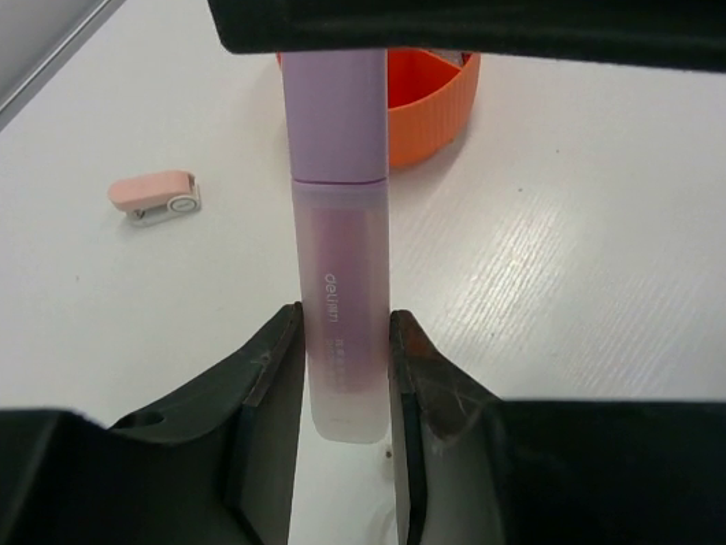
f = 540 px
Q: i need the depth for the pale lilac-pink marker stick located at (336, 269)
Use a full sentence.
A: In camera coordinates, the pale lilac-pink marker stick located at (336, 269) has a depth of 13.4 cm.
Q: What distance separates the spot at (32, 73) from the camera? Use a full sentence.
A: In camera coordinates, the spot at (32, 73) has a depth of 54.7 cm.
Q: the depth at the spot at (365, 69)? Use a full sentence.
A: The camera is separated from the spot at (365, 69) by 11.6 cm.
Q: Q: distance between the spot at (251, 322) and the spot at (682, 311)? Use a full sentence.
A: The spot at (251, 322) and the spot at (682, 311) are 31.1 cm apart.
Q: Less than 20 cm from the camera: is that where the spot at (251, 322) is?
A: no
